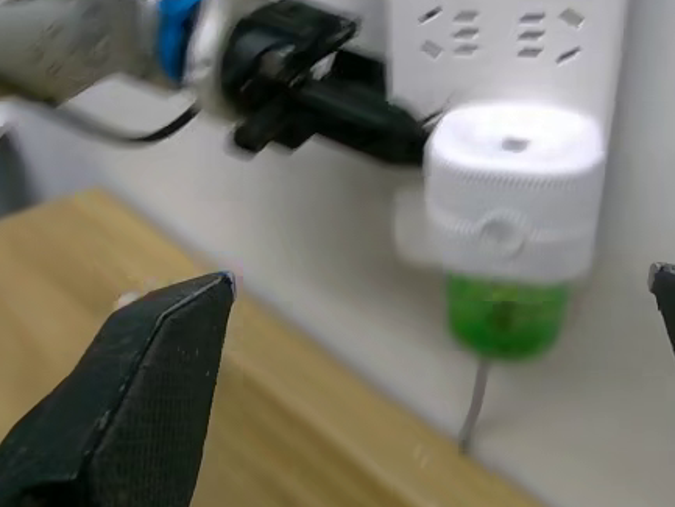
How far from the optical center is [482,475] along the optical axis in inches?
15.87

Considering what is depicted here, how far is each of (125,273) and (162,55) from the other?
0.337 m

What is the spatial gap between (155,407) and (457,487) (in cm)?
36.5

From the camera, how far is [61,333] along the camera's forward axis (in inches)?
20.51

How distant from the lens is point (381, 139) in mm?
256

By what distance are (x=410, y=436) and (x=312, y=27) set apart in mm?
289

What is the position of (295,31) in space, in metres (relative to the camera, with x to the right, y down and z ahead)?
(-0.018, -0.094, 0.256)

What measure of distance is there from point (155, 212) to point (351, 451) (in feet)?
1.198

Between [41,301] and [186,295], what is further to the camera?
[41,301]

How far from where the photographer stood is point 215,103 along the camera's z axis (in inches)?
10.66

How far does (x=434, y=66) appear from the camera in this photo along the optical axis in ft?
0.824

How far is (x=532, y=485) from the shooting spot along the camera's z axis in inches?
15.78

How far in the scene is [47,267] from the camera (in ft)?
1.943

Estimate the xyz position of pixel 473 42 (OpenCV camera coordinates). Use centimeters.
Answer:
(5.5, -8.5, 23.9)

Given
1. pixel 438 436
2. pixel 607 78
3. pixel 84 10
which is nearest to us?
pixel 607 78

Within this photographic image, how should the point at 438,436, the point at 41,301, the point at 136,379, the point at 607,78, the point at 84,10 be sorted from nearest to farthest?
the point at 136,379 < the point at 607,78 < the point at 84,10 < the point at 438,436 < the point at 41,301

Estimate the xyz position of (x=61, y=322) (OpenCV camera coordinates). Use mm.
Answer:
(-230, 57, 531)

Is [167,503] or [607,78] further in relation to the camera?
[607,78]

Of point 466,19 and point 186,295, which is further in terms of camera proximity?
point 466,19

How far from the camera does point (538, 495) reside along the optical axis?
1.298 feet

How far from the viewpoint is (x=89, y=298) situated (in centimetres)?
55.3

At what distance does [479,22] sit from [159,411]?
0.685ft

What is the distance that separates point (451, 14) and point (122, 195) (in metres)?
0.536
